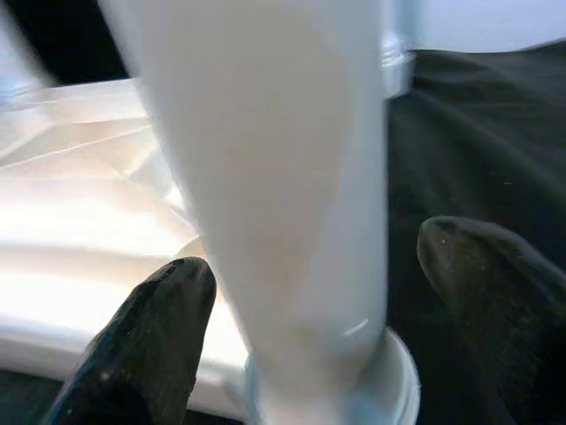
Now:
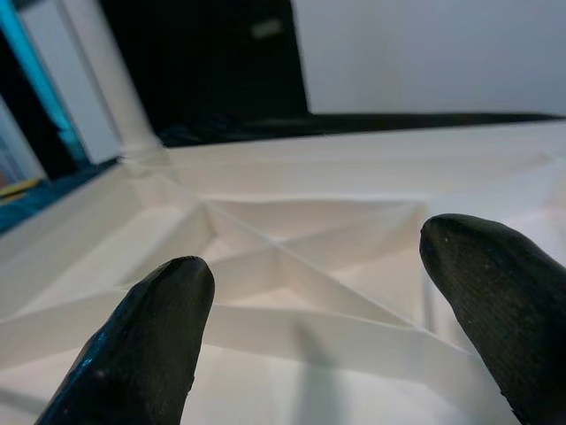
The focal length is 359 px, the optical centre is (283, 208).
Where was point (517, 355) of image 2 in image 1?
on the gripper
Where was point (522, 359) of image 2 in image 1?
on the gripper
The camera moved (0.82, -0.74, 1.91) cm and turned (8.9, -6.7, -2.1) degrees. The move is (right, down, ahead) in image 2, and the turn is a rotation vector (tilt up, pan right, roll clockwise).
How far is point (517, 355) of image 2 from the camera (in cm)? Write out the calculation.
Same point in image 1: it moves with the camera, so can't triangulate
Depth by eye ≈ 6.6 cm
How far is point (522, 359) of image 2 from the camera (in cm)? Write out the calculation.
Same point in image 1: it moves with the camera, so can't triangulate
Depth by eye ≈ 6.5 cm
